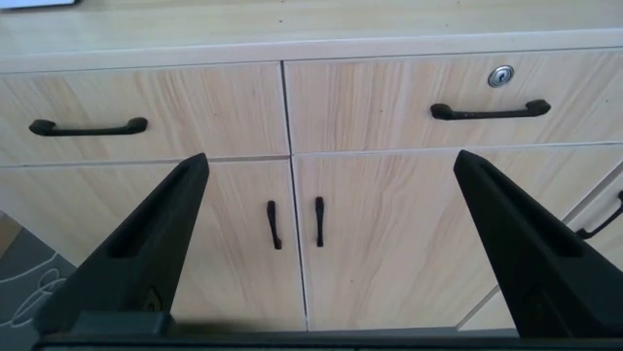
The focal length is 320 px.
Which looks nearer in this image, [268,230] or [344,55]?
[344,55]

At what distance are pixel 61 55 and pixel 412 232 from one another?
54.6cm

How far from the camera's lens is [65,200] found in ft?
1.676

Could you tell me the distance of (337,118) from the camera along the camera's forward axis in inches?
15.12

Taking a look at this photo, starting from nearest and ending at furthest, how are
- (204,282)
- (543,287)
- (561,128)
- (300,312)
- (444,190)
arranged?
(543,287), (561,128), (444,190), (204,282), (300,312)

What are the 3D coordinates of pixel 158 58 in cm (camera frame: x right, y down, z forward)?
(-15.6, -11.7, 32.1)

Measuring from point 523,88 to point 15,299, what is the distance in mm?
1600

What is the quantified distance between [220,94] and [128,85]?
0.316ft

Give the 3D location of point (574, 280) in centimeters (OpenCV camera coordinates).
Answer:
(5.7, 2.3, 6.8)

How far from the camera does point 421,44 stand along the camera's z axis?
319 millimetres

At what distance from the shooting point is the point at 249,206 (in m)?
0.505

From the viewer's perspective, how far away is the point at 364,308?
830 millimetres

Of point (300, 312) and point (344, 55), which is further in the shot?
point (300, 312)

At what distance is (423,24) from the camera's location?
32.9cm

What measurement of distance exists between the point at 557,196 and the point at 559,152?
0.370 ft

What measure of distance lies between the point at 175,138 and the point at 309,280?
0.435 meters

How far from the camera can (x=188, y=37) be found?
13.01 inches

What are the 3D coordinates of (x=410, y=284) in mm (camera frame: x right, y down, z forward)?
(227, 252, 724)

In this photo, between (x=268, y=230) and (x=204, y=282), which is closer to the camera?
(x=268, y=230)

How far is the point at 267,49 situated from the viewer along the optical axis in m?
0.322

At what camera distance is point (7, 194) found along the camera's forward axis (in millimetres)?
492

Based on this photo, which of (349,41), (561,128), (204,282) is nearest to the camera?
(349,41)

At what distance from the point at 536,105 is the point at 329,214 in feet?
1.020
